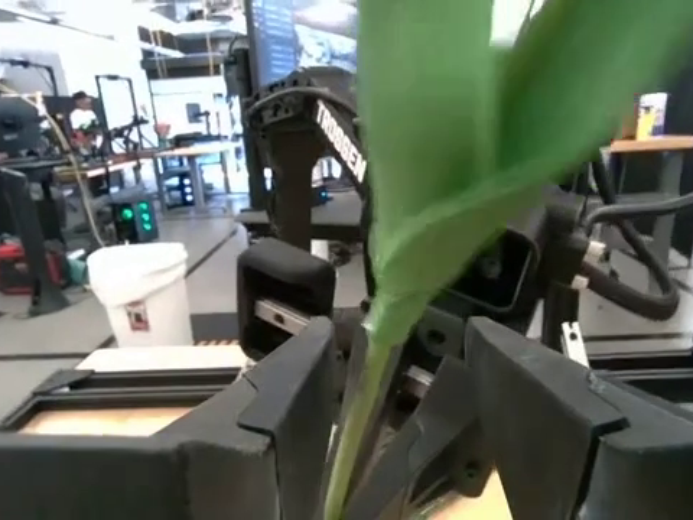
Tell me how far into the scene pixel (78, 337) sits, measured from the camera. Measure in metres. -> 2.87
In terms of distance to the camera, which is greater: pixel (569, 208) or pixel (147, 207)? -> pixel (147, 207)
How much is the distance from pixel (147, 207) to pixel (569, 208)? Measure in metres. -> 5.13
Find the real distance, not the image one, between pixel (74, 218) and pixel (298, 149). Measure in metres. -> 4.42
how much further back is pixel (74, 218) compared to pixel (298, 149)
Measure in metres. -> 3.72
